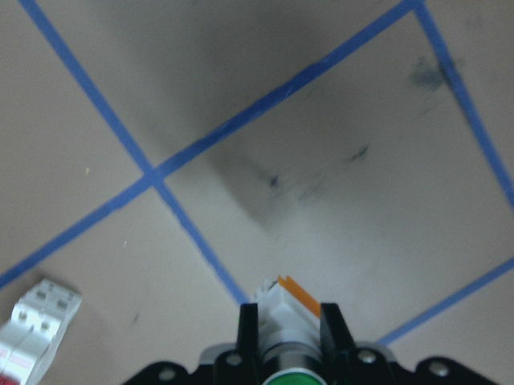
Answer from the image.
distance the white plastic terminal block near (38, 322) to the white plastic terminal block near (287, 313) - 21.7 cm
